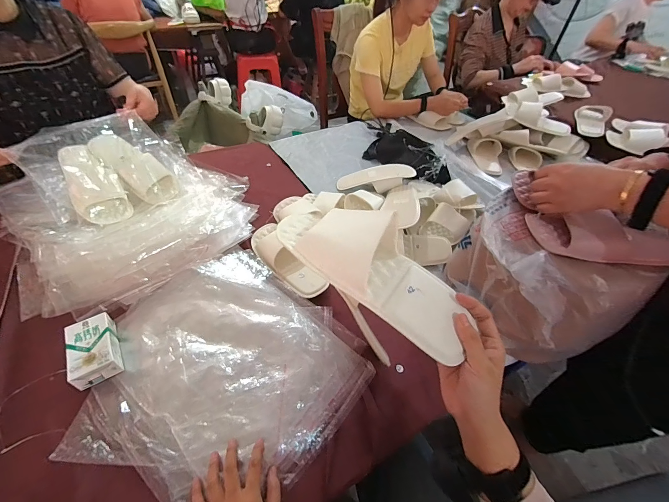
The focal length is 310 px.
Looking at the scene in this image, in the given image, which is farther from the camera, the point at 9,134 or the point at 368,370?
the point at 9,134

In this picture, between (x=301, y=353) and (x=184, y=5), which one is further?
(x=184, y=5)

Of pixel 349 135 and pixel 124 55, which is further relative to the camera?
pixel 124 55

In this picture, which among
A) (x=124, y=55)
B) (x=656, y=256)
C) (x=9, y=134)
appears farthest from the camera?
(x=124, y=55)

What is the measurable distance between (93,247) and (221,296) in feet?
0.842

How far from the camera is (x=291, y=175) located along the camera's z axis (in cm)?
95.2

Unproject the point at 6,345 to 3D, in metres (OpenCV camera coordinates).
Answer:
(-0.561, 0.161, 0.527)

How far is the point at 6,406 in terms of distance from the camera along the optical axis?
46.8 cm

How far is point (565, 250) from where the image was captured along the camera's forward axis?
498 millimetres

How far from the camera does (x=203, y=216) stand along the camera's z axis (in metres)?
0.694

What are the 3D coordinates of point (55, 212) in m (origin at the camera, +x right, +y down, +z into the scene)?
(-0.596, -0.083, 0.655)

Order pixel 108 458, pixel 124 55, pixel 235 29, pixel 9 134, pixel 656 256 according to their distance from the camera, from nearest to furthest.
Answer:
pixel 108 458
pixel 656 256
pixel 9 134
pixel 124 55
pixel 235 29

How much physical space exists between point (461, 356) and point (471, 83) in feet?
4.985

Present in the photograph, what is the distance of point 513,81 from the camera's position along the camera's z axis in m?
1.285

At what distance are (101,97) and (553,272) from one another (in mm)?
1187

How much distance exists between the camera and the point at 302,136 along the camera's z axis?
110.7 cm

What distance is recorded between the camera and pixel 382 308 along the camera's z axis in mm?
342

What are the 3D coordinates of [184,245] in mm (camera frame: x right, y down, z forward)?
(-326, -11, 675)

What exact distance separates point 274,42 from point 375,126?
4.708ft

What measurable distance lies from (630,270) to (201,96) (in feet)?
4.767

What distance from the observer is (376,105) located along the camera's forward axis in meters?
1.226

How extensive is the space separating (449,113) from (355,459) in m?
1.158

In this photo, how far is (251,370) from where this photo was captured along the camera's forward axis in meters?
0.529
